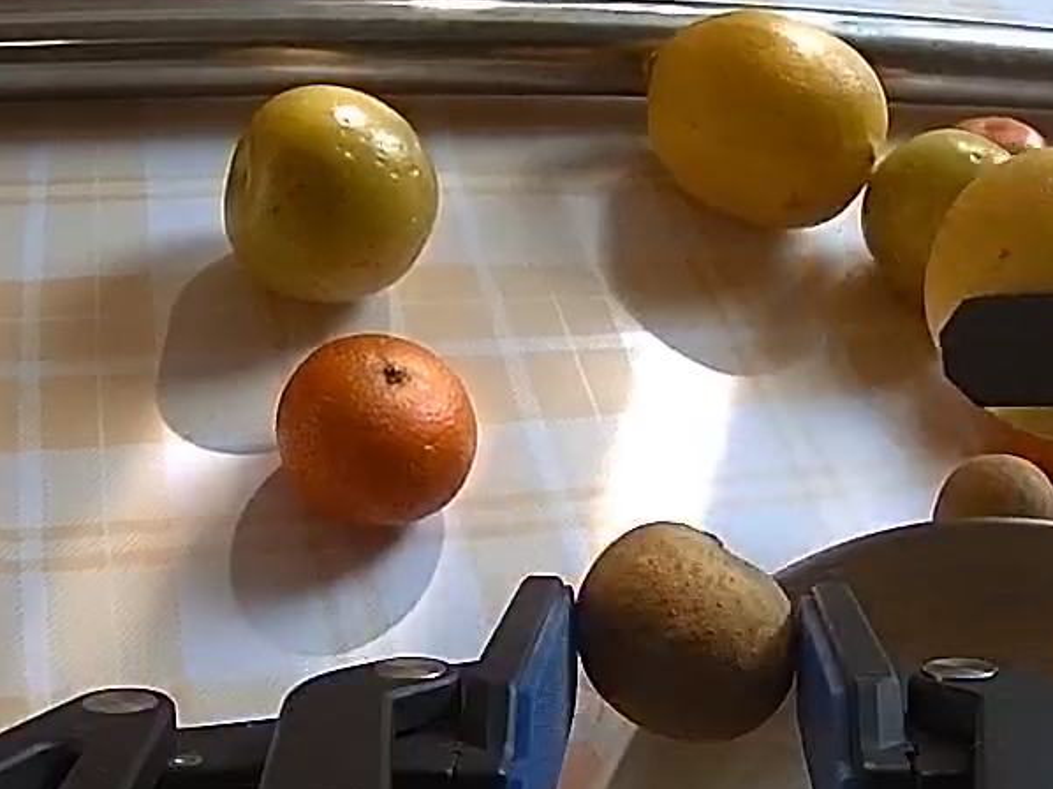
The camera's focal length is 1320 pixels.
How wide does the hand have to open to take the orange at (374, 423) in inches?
Approximately 1.5 inches.
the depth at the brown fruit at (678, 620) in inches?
I'd say 5.5 inches.
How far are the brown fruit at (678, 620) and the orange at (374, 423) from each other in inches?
About 4.2 inches apart.
